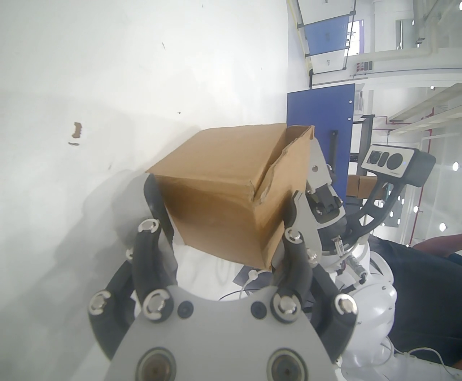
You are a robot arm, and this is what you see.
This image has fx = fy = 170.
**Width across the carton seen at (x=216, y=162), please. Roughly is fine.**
9 cm

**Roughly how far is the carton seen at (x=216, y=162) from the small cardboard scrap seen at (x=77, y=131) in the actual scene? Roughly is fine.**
8 cm

